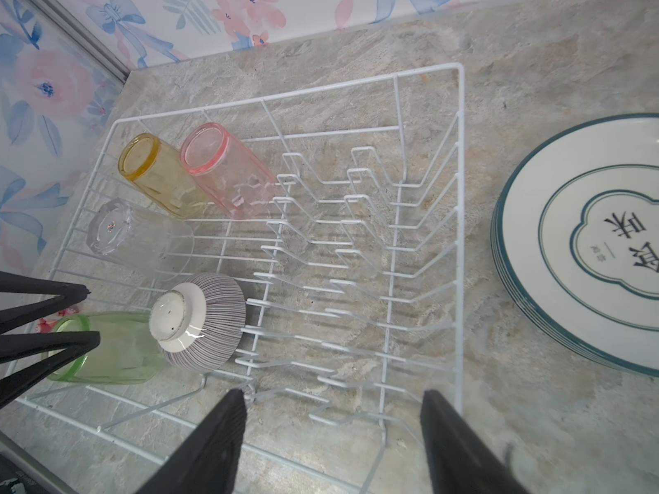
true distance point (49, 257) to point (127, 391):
36.0 cm.
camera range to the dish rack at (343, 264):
33.4 cm.
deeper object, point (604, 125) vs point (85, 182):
Point (85, 182).
